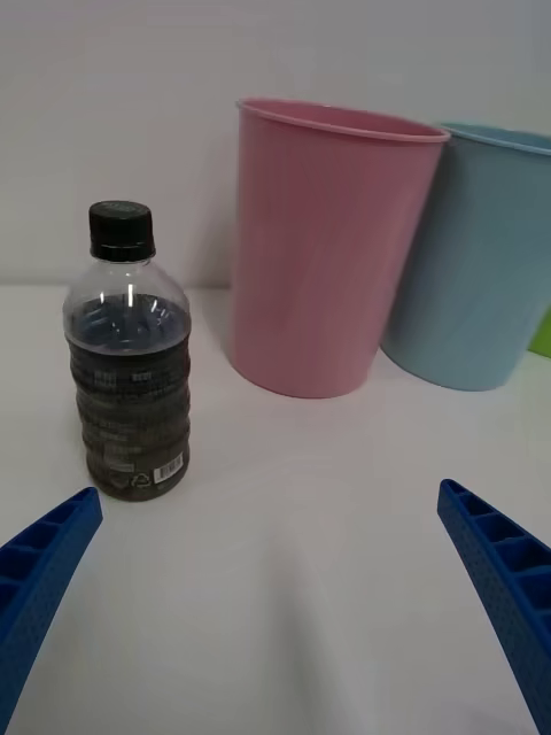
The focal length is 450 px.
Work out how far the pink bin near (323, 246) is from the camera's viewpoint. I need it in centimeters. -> 33.8 cm.
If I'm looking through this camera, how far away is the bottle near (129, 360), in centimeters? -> 23.4 cm.
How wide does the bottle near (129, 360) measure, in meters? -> 0.063 m.
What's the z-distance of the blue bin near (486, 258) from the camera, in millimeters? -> 390 mm.
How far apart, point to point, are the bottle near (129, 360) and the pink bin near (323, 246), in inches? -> 6.9 in.
